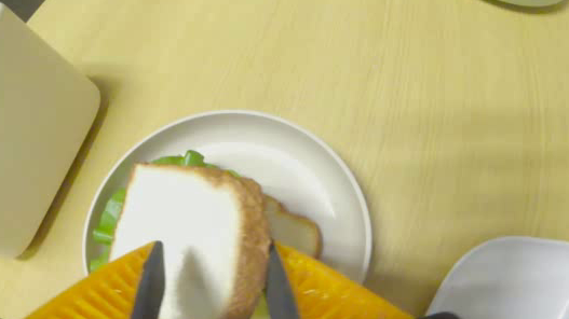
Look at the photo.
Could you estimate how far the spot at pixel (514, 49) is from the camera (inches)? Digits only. 10.3
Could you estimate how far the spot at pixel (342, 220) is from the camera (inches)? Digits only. 8.9
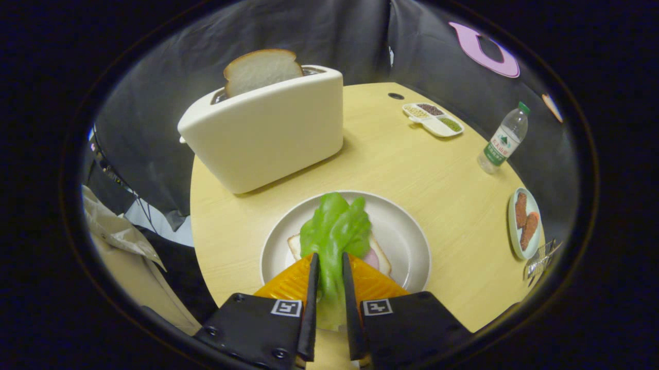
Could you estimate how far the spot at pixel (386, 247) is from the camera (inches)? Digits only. 7.5
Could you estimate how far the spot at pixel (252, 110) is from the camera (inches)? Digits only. 5.4
